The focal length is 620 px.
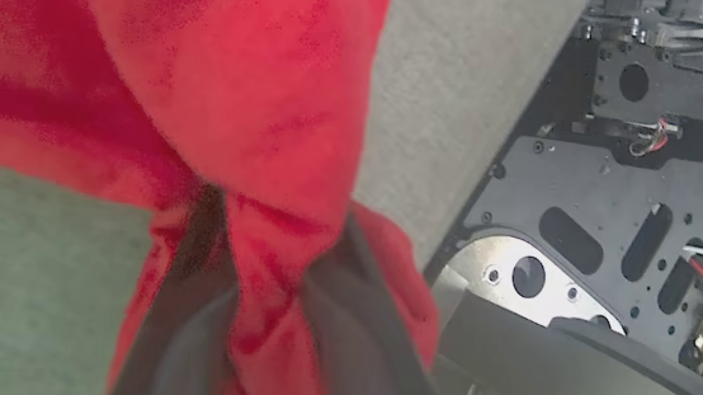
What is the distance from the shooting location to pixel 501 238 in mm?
408

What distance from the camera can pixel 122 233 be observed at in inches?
4.08

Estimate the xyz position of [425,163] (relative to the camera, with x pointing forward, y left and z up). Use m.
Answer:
(0.136, -0.016, 0.008)

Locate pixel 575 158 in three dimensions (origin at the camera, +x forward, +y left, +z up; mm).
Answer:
(427, -150, 27)

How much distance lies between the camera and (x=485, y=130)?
144 mm

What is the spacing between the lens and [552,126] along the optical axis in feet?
1.371

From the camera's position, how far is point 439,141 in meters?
0.137

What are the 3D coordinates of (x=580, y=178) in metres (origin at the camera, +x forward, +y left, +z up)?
(0.431, -0.154, 0.014)

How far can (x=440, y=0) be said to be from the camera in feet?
0.428

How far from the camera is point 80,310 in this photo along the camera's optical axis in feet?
0.336

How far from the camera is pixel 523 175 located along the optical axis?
41.2 centimetres

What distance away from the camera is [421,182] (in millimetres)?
137
